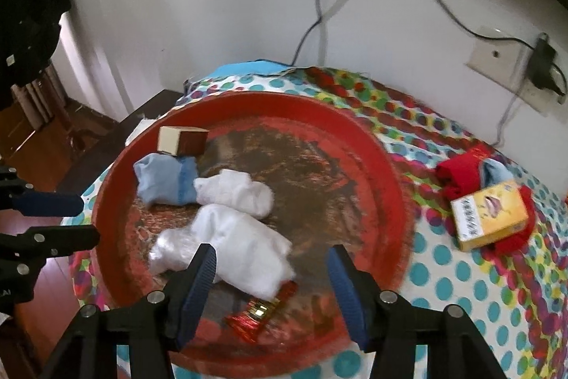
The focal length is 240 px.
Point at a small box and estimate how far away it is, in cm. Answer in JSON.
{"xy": [181, 140], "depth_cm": 25.1}
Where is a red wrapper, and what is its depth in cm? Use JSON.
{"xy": [264, 310], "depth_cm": 17.2}
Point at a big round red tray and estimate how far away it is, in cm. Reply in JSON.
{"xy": [391, 171], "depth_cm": 23.4}
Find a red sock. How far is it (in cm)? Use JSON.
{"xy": [466, 175], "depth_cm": 22.4}
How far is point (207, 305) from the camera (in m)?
0.19
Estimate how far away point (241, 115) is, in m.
0.34
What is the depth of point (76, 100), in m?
1.61
